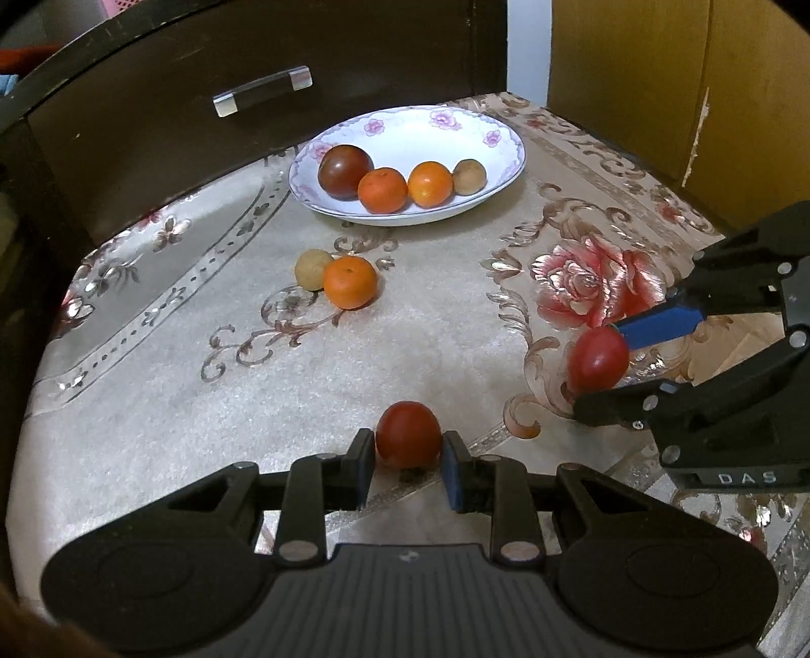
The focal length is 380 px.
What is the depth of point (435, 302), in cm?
21.2
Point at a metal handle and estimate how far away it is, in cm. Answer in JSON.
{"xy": [262, 91], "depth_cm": 25.1}
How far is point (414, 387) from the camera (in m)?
0.184
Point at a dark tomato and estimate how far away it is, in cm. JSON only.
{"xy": [345, 162], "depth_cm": 23.9}
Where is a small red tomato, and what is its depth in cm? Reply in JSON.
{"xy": [409, 433], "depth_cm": 14.3}
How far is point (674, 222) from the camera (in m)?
0.230
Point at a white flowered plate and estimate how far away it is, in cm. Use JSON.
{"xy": [486, 147], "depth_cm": 27.5}
